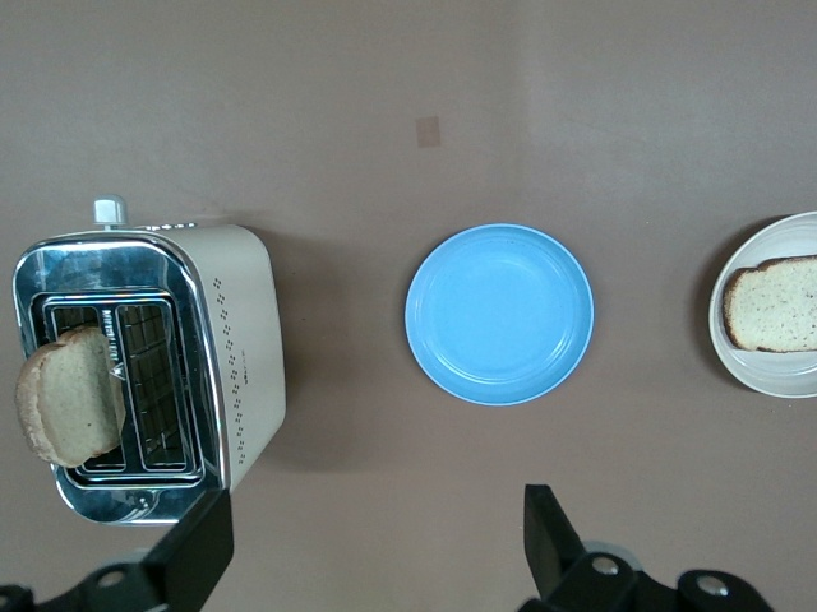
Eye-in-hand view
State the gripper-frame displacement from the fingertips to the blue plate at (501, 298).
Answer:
10.5 cm to the right, 4.3 cm up and 37.9 cm forward, relative to the hand.
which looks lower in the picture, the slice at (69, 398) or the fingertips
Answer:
The fingertips are lower in the picture.
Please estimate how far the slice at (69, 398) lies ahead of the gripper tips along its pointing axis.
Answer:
Approximately 20.8 cm.
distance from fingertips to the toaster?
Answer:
About 27.5 cm straight-line.
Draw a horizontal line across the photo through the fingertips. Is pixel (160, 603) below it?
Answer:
Yes.
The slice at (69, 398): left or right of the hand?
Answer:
That's left.
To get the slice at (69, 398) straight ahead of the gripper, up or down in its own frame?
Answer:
To aim directly at the slice at (69, 398), the end effector must shift, in its own frame, down.
